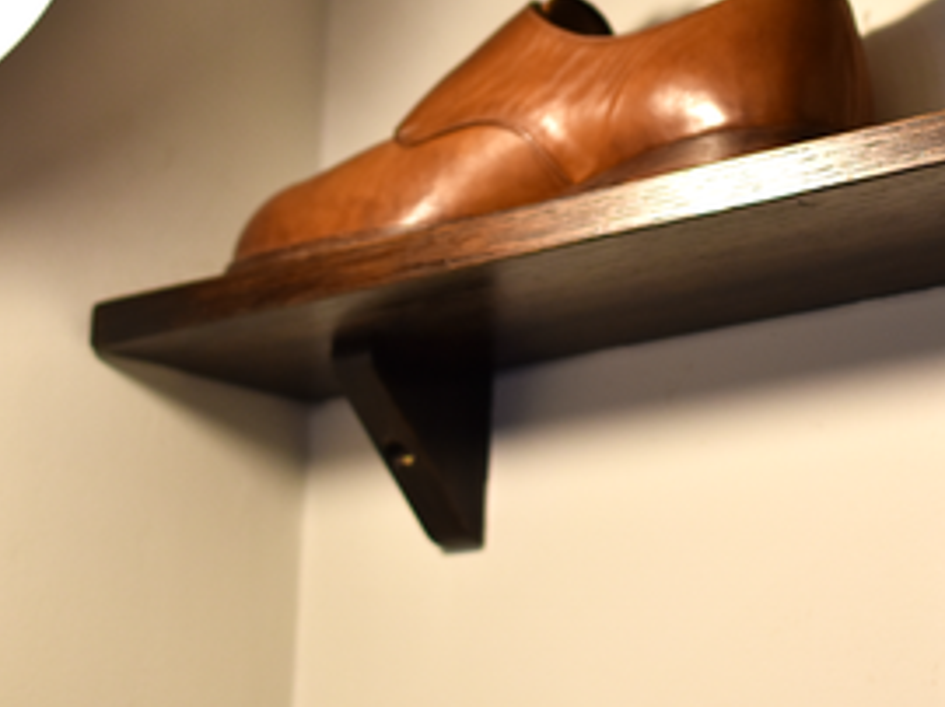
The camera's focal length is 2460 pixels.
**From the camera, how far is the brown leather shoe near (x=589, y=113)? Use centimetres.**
103.3 centimetres

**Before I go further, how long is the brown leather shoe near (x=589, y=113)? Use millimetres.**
269 millimetres

